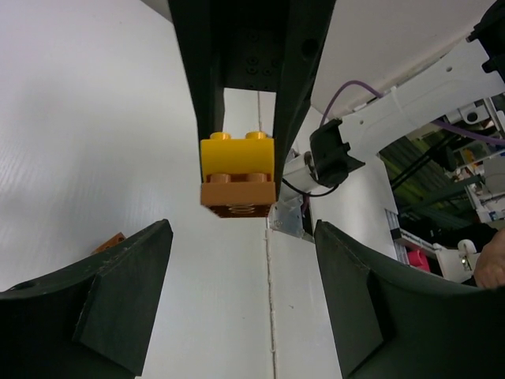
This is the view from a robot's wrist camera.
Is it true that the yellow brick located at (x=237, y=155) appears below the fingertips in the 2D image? no
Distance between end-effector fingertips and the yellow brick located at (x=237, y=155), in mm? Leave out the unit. 36
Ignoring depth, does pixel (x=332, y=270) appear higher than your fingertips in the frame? no
